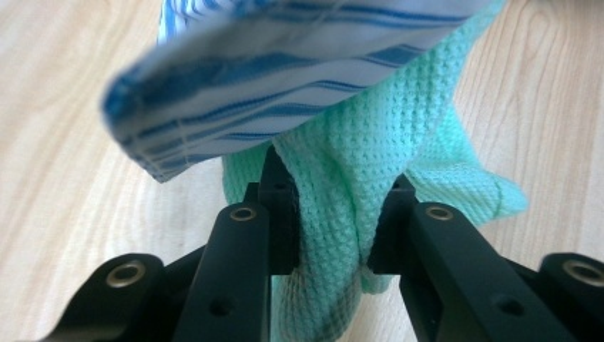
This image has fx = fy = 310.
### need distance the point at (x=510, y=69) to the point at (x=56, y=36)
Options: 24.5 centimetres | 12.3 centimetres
24.5 centimetres

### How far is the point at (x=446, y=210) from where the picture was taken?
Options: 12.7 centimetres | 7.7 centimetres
7.7 centimetres

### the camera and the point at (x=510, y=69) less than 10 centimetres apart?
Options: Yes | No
No

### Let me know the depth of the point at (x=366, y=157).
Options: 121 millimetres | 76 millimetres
76 millimetres

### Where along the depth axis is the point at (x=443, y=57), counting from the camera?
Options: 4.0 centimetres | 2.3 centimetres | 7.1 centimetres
7.1 centimetres

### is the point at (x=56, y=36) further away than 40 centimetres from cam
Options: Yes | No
No

